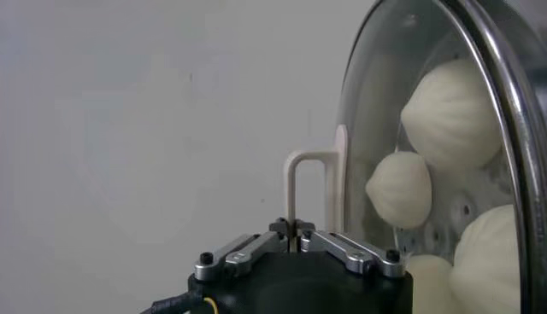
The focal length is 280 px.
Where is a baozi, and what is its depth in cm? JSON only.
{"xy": [397, 188], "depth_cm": 25.7}
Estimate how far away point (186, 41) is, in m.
0.504
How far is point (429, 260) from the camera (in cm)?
25.7
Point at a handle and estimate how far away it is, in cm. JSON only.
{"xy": [331, 156], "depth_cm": 24.3}
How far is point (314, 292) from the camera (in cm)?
13.4
